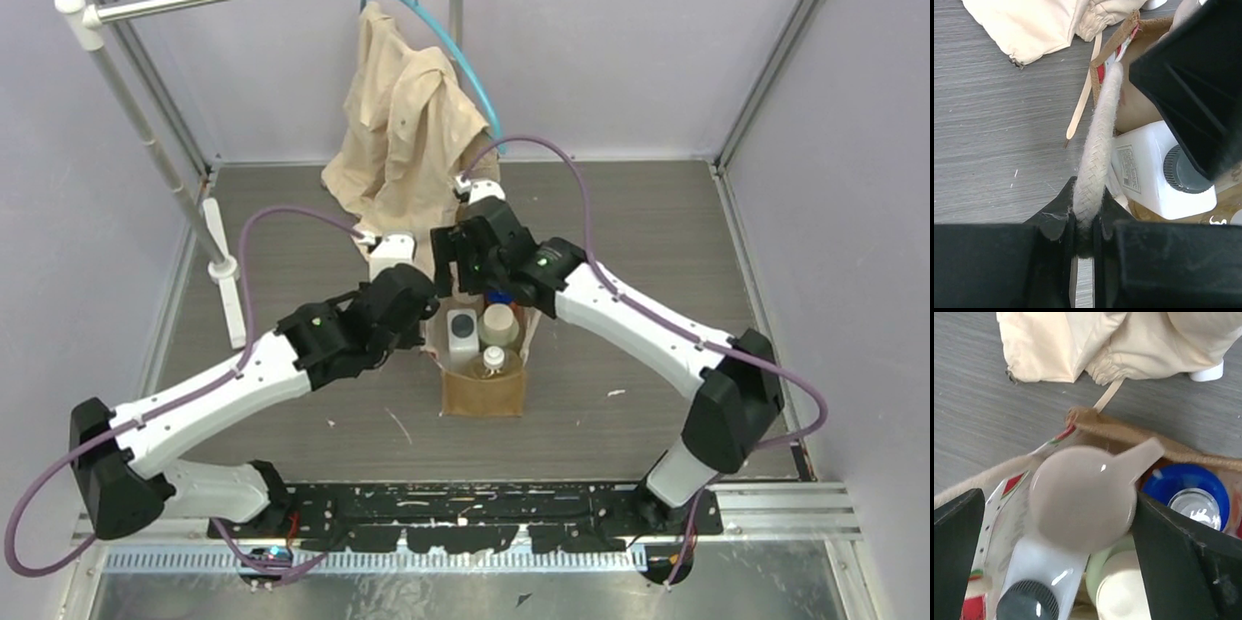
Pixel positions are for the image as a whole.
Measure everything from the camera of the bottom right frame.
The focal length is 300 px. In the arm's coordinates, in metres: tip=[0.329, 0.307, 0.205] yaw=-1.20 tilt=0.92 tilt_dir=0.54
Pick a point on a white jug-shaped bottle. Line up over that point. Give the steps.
White jug-shaped bottle: pixel (1040, 574)
Where the gripper would land: (1054, 496)
Offset right in the picture ≈ -0.015 m
Offset up in the picture ≈ -0.051 m
Picture right, in the arm's axes = (cos(yaw), sin(yaw)) = (cos(-1.20), sin(-1.20)) = (0.362, -0.932)
Picture up, in the arm's axes = (-sin(yaw), cos(yaw)) = (0.932, 0.362)
Move = offset right × picture right + offset up × picture up = -0.015 × (0.362, -0.932) + (-0.051) × (0.932, 0.362) = (-0.053, -0.004) m
Target = tip + move = (0.329, 0.307) + (-0.053, -0.004) = (0.276, 0.303) m
Distance to move = √((-0.053)² + (-0.004)²) = 0.053 m
Lined up before the move (within 0.02 m)? 0.053 ≥ 0.02, so no
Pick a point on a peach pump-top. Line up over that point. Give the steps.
Peach pump-top: pixel (1082, 499)
Where the gripper would land: (1054, 496)
Offset right in the picture ≈ 0.017 m
Offset up in the picture ≈ 0.001 m
Picture right, in the arm's axes = (cos(yaw), sin(yaw)) = (cos(-1.20), sin(-1.20)) = (0.362, -0.932)
Picture up, in the arm's axes = (-sin(yaw), cos(yaw)) = (0.932, 0.362)
Move = offset right × picture right + offset up × picture up = 0.017 × (0.362, -0.932) + 0.001 × (0.932, 0.362) = (0.007, -0.015) m
Target = tip + move = (0.329, 0.307) + (0.007, -0.015) = (0.336, 0.292) m
Distance to move = √(0.007² + (-0.015)²) = 0.017 m
Lined up before the move (within 0.02 m)? 0.017 < 0.02, so yes
